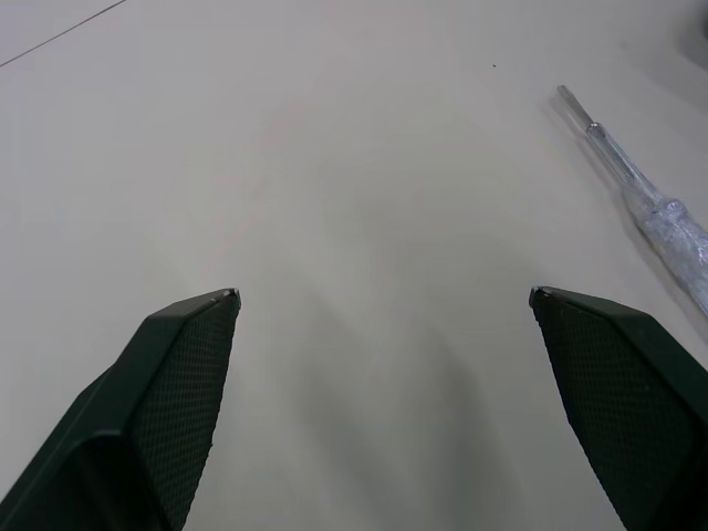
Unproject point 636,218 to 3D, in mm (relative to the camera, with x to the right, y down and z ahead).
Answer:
(92, -16, 140)

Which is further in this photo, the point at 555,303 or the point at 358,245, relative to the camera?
the point at 358,245

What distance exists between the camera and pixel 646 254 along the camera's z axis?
13.6cm

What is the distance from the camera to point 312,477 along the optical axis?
114 mm

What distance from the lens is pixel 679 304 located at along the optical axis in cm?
12.9

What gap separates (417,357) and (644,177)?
0.098 m

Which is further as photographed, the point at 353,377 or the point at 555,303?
the point at 353,377

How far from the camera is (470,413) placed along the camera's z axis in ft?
0.381

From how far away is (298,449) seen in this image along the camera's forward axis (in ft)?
0.384

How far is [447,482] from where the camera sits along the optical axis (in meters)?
0.110

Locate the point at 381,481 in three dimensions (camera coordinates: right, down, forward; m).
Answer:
(0.007, 0.055, 0.113)

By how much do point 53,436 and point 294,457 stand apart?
0.228 ft

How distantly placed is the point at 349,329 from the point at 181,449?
0.069 metres

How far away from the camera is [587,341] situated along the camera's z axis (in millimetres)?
78

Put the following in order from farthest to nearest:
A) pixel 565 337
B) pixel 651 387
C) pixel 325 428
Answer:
pixel 325 428 > pixel 565 337 > pixel 651 387

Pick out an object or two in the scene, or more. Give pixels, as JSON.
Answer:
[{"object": "clear screwdriver", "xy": [647, 204]}]

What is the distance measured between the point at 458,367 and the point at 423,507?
37 mm

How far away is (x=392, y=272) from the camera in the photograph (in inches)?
5.48
